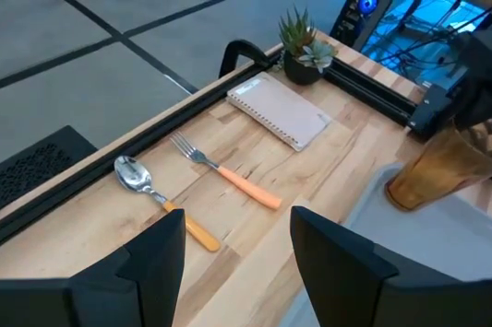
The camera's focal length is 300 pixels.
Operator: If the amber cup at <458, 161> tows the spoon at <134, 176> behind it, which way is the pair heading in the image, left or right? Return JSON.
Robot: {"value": "right"}
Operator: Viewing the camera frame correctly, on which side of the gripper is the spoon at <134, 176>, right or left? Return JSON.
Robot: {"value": "left"}
